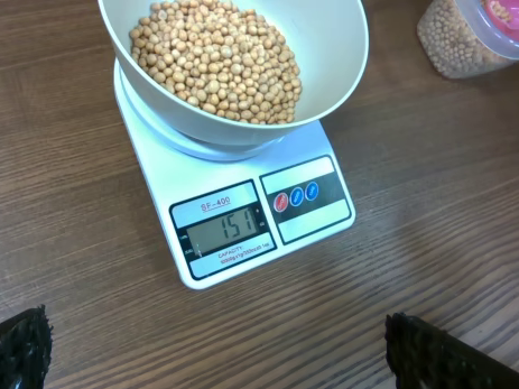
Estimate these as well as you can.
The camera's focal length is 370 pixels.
1. Before I pick it up, is the display wider than 0.04 m? Write 1 for yes and 0 for no.
0
2. What's the span of the display along its longest direction? A rough figure will do.
Around 0.05 m.
3. i need the depth for the white bowl
A rough figure will do.
Around 0.26 m.
